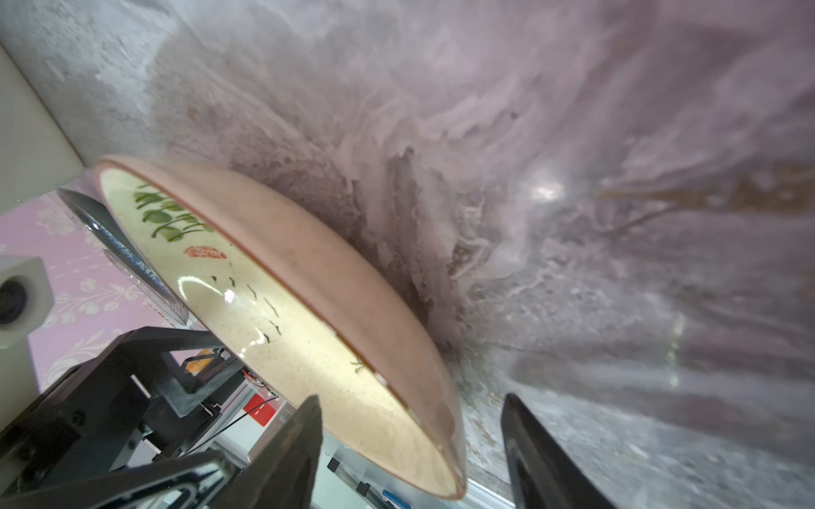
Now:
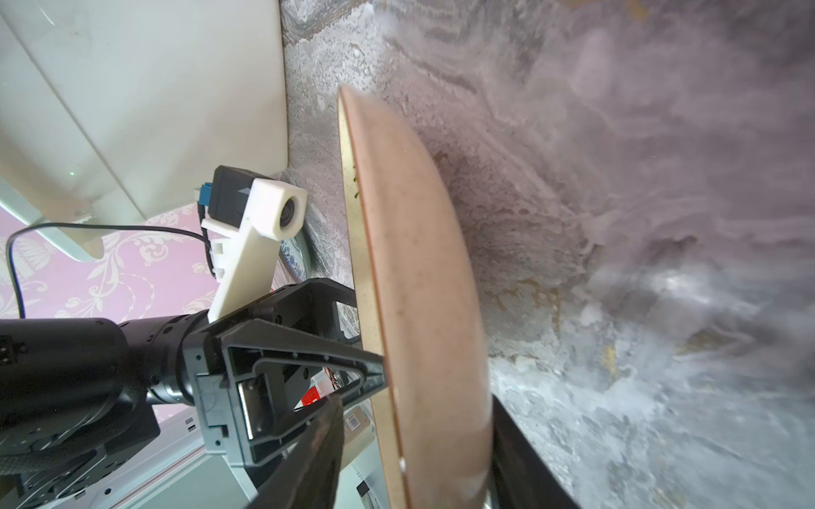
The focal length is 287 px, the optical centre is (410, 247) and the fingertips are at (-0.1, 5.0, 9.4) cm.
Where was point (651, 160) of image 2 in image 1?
[342, 64]
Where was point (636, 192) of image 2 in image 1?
[351, 108]
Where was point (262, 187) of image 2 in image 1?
out of view
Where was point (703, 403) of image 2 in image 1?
[484, 312]
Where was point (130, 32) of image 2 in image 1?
out of view
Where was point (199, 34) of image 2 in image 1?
out of view
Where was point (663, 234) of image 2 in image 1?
[390, 152]
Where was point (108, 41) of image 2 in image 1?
out of view
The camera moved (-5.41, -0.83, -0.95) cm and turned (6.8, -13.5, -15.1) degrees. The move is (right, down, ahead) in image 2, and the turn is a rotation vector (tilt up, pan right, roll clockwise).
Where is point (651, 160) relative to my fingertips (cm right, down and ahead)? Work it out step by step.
Match in image 1: (342, 64)
Lens distortion: small
Without the rotation = (342, 64) rotated by (-6.8, 13.5, 15.1) degrees = (454, 108)
Shift in x = 454 - 651 = -197 px
Pixels from centre = 454 - 410 = 44 px
Depth = (focal length * move right - pixels from centre * move ahead) / shift = (287 * (-5.41) - 44 * (-0.95)) / (-197) = (-1552.67 - (-41.8)) / (-197) = -1510.87 / (-197) = 7.7 cm
Right of the camera = (x - centre x) * depth / focal length = (651 - 410) * 7.7 / 287 = 6.5 cm
Down from the camera = (y - centre y) * depth / focal length = (160 - 247) * 7.7 / 287 = -2.3 cm
Offset = (right, down, depth) - fingertips = (6.5, -2.3, 7.7) - (-0.1, 5.0, 9.4) = (6.6, -7.3, -1.7) cm
Between the fingers? no
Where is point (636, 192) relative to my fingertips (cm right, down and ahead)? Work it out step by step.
Match in image 1: (351, 108)
Lens distortion: small
Without the rotation = (351, 108) rotated by (-6.8, 13.5, 15.1) degrees = (452, 147)
Shift in x = 452 - 636 = -184 px
Pixels from centre = 452 - 410 = 42 px
Depth = (focal length * move right - pixels from centre * move ahead) / shift = (287 * (-5.41) - 42 * (-0.95)) / (-184) = (-1552.67 - (-39.9)) / (-184) = -1512.77 / (-184) = 8.2 cm
Right of the camera = (x - centre x) * depth / focal length = (636 - 410) * 8.2 / 287 = 6.5 cm
Down from the camera = (y - centre y) * depth / focal length = (192 - 247) * 8.2 / 287 = -1.6 cm
Offset = (right, down, depth) - fingertips = (6.5, -1.6, 8.2) - (-0.1, 5.0, 9.4) = (6.6, -6.6, -1.2) cm
Between the fingers? no
